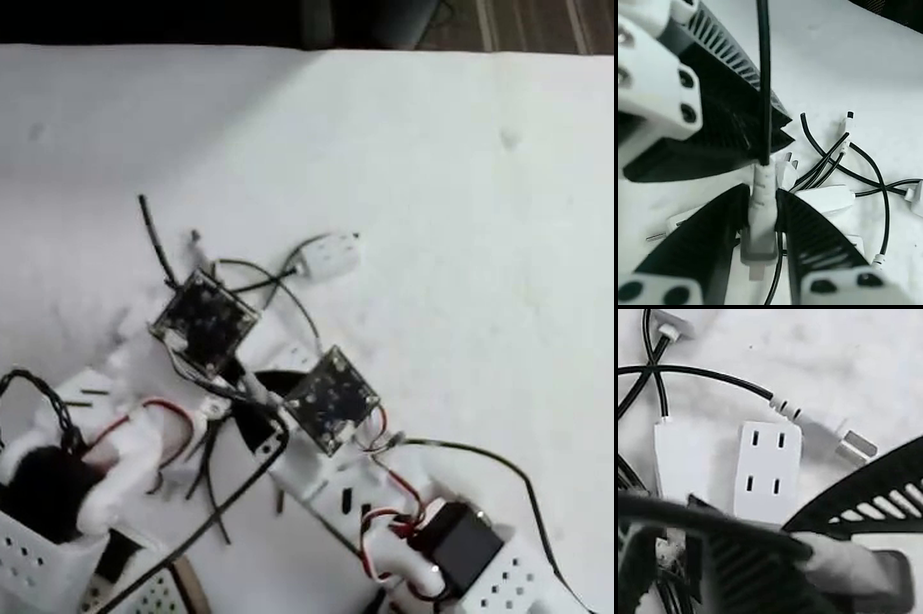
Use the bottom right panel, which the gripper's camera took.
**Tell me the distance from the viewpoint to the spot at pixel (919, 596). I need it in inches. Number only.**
9.5

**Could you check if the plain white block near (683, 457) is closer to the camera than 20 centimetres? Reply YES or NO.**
NO

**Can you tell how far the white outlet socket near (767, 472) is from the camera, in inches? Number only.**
10.0

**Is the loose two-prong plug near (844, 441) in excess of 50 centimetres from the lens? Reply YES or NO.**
NO

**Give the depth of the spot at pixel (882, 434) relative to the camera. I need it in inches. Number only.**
10.4

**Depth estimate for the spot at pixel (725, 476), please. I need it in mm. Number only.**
260

